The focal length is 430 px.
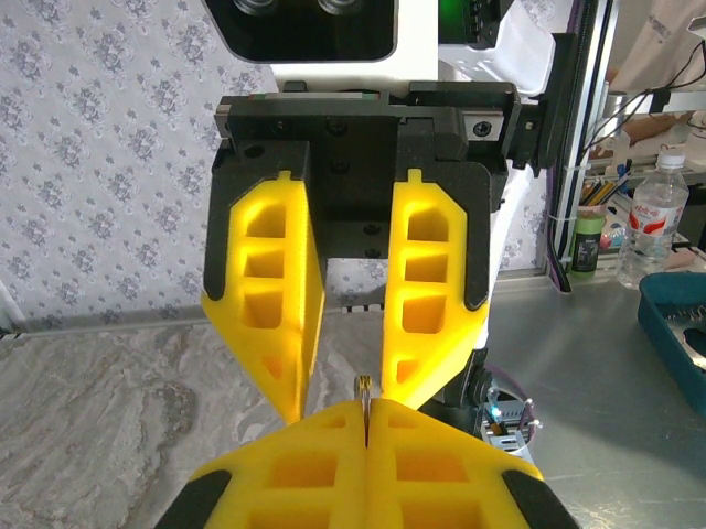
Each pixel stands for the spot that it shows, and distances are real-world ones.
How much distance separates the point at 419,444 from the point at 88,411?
2.218ft

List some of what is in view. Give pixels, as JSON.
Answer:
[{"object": "keyring", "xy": [362, 386]}]

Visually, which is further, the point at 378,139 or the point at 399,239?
the point at 378,139

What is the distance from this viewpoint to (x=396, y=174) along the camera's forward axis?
118 millimetres

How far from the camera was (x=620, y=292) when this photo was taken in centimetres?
71.8

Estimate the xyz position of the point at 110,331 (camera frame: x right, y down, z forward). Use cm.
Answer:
(-43.0, 11.5, 74.5)

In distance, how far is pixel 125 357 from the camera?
0.685 metres

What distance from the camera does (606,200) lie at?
74.3 cm

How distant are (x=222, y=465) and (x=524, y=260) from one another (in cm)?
79.7

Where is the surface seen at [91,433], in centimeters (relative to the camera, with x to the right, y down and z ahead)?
(-35.4, 22.3, 56.6)

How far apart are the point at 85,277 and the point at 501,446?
0.750m

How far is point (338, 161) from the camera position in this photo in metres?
0.139

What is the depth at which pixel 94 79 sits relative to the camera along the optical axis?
2.002 feet

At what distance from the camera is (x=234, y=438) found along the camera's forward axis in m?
0.544

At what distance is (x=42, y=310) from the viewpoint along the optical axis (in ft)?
2.694

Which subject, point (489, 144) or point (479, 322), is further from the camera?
point (489, 144)

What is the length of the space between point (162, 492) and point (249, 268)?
49.2 cm

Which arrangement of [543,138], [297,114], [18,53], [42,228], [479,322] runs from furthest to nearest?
[42,228] → [18,53] → [543,138] → [297,114] → [479,322]
